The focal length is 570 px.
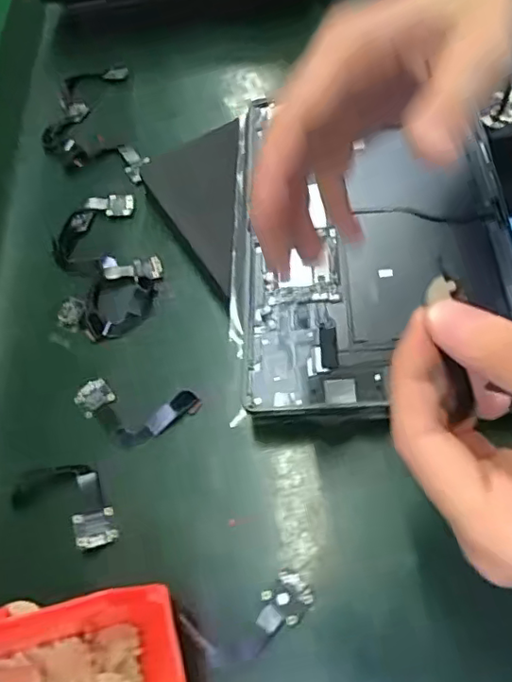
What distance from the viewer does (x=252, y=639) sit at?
0.932ft

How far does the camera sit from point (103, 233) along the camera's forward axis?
1.376 feet

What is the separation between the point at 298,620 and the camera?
0.938 feet

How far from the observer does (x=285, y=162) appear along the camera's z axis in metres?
0.207

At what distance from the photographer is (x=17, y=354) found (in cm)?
38.4

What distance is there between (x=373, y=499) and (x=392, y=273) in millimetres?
135

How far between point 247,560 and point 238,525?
1.9cm

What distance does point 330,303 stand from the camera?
34.3 cm

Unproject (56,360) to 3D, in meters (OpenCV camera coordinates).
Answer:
(-0.129, 0.012, 0.380)

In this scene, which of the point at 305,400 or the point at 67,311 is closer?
the point at 305,400

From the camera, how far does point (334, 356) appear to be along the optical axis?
0.327 m

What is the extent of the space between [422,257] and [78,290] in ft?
0.768

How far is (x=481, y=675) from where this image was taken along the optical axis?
274 mm

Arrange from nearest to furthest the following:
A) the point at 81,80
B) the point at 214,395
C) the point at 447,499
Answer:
the point at 447,499 < the point at 214,395 < the point at 81,80

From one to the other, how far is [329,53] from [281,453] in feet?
0.692

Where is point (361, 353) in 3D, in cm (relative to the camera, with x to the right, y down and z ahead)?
(6.0, 0.7, 32.5)

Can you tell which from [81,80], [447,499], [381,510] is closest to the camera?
[447,499]

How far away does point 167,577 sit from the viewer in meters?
0.305

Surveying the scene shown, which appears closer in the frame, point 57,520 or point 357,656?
point 357,656

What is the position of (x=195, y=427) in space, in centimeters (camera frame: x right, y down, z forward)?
(-3.6, 5.0, 34.3)

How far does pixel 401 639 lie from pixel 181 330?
0.703 ft

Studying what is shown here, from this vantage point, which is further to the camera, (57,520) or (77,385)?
(77,385)

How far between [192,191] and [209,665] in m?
0.307
